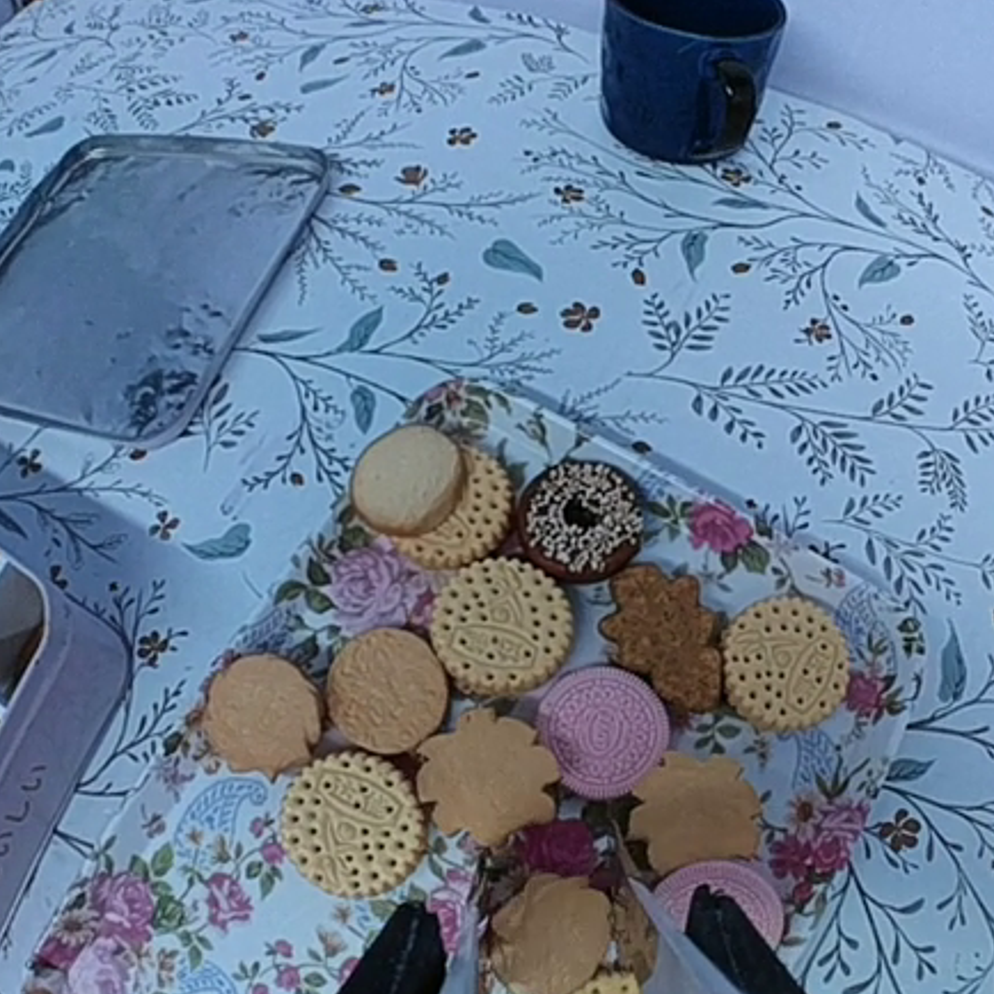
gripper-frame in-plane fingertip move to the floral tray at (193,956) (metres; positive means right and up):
[-0.12, -0.13]
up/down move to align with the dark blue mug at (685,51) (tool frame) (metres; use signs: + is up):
0.15
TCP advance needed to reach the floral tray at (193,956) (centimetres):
7
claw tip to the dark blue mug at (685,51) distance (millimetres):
346
